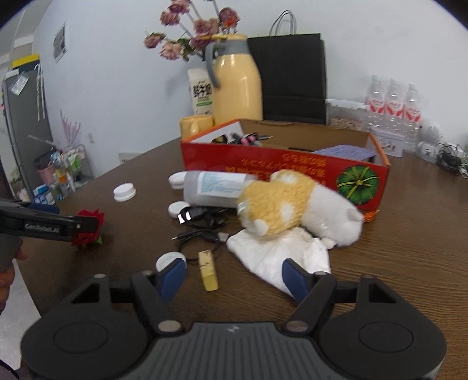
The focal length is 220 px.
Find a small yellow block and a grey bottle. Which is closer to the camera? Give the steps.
Small yellow block: pixel (208, 270), depth ≈ 17.7 cm
Grey bottle: pixel (216, 189), depth ≈ 25.1 cm
Compare the depths: 17.7 < 25.1
Closer: small yellow block
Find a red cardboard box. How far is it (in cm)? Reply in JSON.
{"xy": [280, 160], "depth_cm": 28.8}
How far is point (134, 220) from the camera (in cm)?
28.9
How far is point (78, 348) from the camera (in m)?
0.037
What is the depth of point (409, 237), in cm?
21.2
